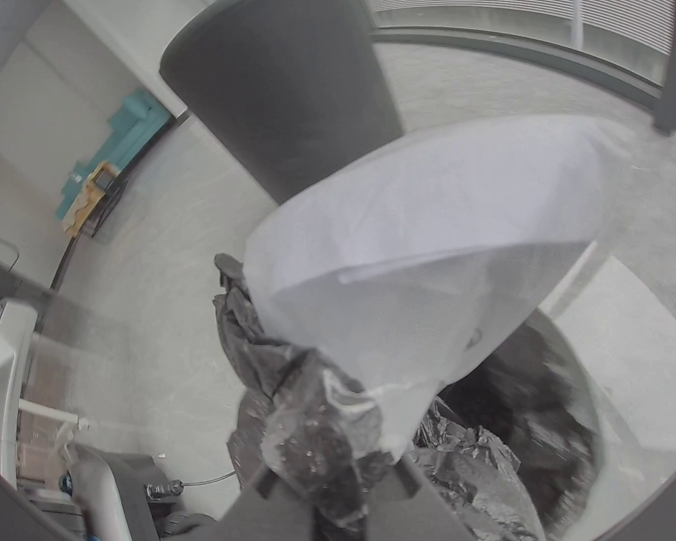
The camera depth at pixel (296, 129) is 31.5 cm.
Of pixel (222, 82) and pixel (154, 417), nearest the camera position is pixel (222, 82).
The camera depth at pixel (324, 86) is 27.7 cm.
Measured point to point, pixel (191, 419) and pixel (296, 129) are 66.2 cm apart.
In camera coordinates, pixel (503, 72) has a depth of 60.0 cm.
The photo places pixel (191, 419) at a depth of 50.7 cm.
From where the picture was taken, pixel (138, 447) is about 53.6 cm away.
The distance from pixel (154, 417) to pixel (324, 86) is 87.9 cm.
